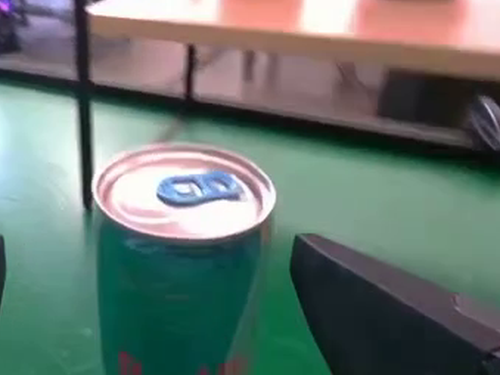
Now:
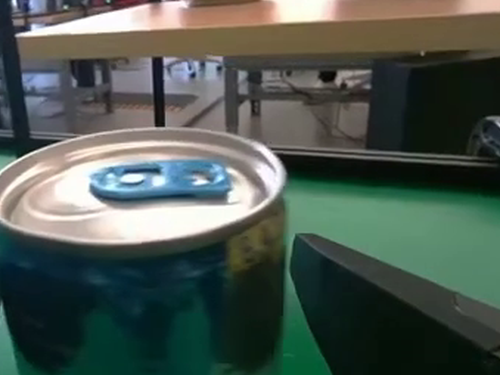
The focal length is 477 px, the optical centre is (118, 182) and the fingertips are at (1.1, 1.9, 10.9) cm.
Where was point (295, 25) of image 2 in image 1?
[321, 39]
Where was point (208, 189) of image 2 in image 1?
[227, 194]
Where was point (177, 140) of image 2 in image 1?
[208, 154]
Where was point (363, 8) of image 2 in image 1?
[380, 22]
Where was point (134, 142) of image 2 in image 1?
[180, 152]
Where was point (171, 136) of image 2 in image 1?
[204, 150]
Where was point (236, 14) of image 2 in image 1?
[271, 6]
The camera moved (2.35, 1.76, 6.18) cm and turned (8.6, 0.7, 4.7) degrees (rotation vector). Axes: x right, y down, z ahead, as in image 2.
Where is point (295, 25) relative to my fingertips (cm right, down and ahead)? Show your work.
Same point in image 1: (321, 39)
Lens distortion: small
Without the rotation = (321, 39) rotated by (-8.6, -0.7, -4.7) degrees = (298, 100)
Parallax in y = 100 − 25 = 75 px
Pixels from centre = 100 − 182 = -82 px
Depth = (focal length × move down − pixels from centre × move ahead) ÷ parallax = (477 × 1.76 − (-82) × 6.18) ÷ 75 = (839.52 − (-506.76)) ÷ 75 = 1346.28 ÷ 75 = 18.0 cm
Right of the camera = (x − centre x) × depth ÷ focal length = (295 − 118) × 18.0 ÷ 477 = 6.7 cm
Down from the camera = (y − centre y) × depth ÷ focal length = (25 − 182) × 18.0 ÷ 477 = -5.9 cm
From the fingertips = (right, down, depth) − fingertips = (6.7, -5.9, 18.0) − (1.1, 1.9, 10.9) = (5.6, -7.8, 7.1) cm
Between the fingers? no
